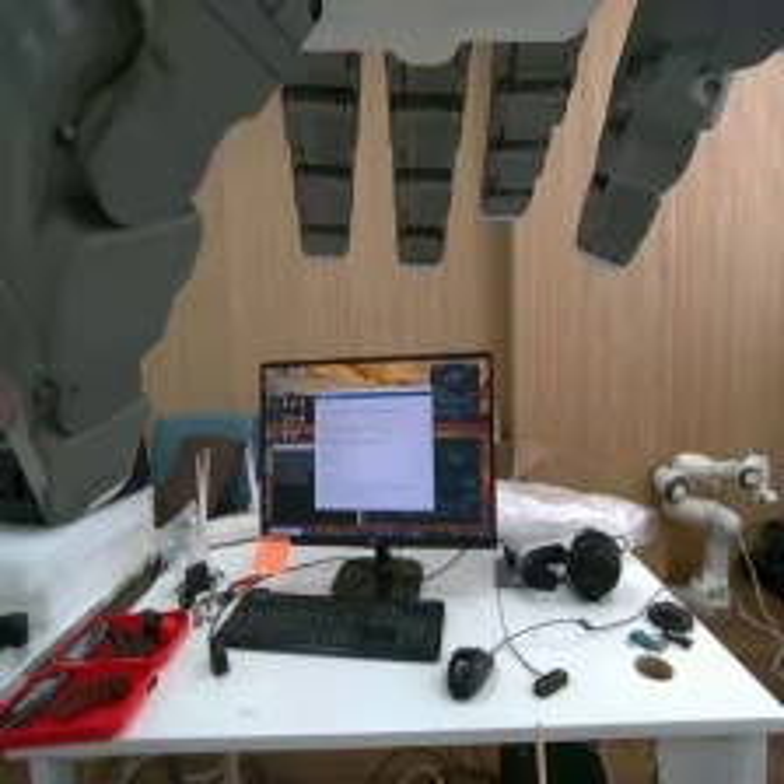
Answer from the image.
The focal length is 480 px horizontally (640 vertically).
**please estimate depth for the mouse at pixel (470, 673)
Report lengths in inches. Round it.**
It's roughly 30 in from the lens.

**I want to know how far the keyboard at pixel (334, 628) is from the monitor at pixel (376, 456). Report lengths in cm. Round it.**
Somewhere around 29 cm.

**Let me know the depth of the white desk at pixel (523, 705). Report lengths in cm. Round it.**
Approximately 74 cm.

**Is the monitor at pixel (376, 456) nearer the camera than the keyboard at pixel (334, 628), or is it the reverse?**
The keyboard is closer to the camera.

